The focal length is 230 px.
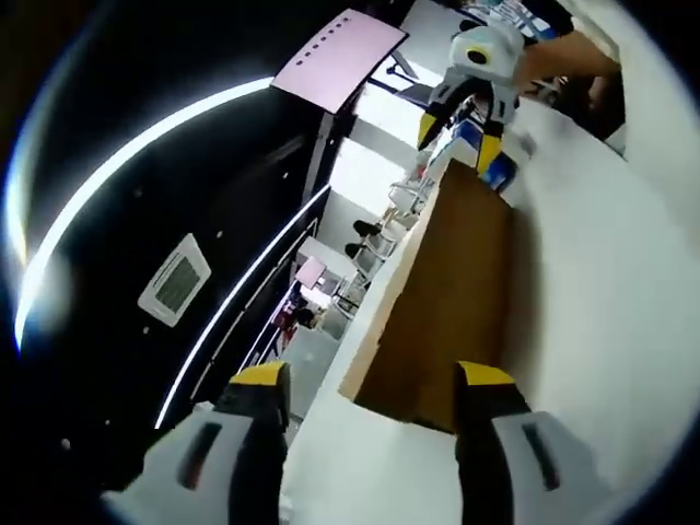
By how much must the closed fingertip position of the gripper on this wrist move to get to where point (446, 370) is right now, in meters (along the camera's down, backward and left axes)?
(0.028, -0.027, -0.062)

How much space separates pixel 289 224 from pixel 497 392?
5117 mm

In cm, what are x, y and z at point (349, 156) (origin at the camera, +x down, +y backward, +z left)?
(-250.3, -489.5, 40.1)

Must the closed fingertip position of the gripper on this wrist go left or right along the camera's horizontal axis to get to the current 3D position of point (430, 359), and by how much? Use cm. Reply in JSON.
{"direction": "right", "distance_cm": 4.8}

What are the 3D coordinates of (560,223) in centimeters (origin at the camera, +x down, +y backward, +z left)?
(-4.3, -17.1, -19.9)

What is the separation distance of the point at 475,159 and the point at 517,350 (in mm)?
287

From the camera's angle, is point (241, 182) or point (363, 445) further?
point (241, 182)

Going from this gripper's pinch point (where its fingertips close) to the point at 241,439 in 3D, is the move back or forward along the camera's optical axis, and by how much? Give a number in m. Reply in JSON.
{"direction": "back", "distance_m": 0.077}

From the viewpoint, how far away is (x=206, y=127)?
1.522m

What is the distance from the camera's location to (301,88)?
0.708m

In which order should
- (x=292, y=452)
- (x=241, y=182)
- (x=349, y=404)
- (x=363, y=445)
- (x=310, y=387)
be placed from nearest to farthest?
(x=363, y=445)
(x=349, y=404)
(x=292, y=452)
(x=310, y=387)
(x=241, y=182)

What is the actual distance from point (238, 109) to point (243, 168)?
2.876ft

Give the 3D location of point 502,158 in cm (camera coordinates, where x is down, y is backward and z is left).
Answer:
(-18.6, -31.7, -23.5)

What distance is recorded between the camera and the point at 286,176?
12.468 feet

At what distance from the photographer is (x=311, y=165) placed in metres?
4.535

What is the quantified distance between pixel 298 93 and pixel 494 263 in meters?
0.953

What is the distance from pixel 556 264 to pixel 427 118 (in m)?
0.204

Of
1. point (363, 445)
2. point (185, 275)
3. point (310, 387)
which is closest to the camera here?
point (363, 445)

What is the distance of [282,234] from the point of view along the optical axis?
4687 millimetres

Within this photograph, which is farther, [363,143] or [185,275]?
[363,143]

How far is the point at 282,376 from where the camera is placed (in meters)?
0.092

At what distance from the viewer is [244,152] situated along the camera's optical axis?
2353 mm

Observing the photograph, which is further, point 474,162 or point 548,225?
point 474,162

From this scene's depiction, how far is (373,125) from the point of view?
4.351 meters

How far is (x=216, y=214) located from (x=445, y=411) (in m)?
3.146

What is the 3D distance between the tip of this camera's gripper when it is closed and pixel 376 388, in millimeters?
30

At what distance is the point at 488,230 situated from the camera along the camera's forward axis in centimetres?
23.3
